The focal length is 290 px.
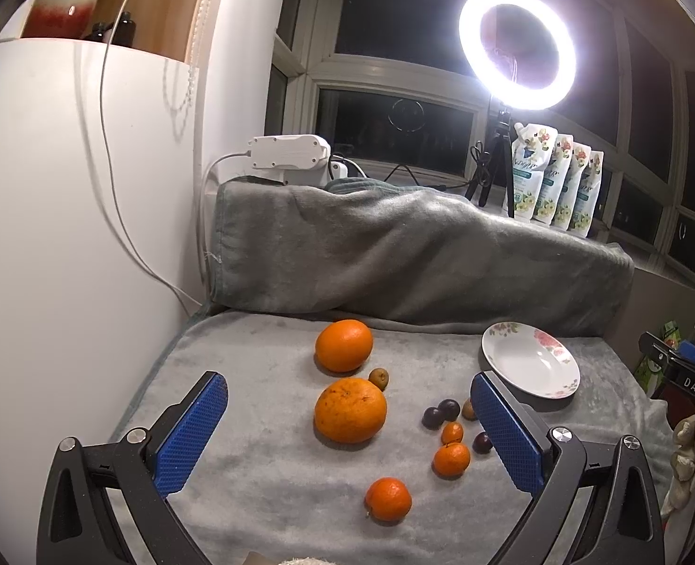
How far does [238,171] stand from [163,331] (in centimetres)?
30.5

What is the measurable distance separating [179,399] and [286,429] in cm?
13.4

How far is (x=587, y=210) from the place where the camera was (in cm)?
51.5

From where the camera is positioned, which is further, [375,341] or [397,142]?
[397,142]

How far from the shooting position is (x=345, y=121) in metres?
1.04

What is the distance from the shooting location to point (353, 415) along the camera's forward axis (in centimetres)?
24.8

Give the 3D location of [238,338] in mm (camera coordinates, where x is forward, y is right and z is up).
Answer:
(387, -156, -78)

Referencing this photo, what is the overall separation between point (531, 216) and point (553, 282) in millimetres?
224

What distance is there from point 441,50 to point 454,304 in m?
1.03

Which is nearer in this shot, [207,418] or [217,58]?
[207,418]

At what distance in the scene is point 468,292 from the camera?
0.43 meters

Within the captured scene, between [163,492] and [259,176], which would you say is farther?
[259,176]

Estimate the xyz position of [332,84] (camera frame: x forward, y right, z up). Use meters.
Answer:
(0.915, -0.060, 0.754)

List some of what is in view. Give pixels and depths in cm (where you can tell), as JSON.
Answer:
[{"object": "floral white plate", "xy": [558, 380], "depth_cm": 33.9}, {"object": "small brown fruit", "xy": [377, 377]}, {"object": "grey blanket", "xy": [261, 494], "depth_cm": 19.7}, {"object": "white cabinet wall", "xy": [49, 258]}]

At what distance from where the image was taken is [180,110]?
0.29 metres

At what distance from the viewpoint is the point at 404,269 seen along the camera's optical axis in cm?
41.7

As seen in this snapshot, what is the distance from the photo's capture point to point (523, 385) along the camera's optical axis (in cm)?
34.2

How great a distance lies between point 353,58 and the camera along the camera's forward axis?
0.86 m
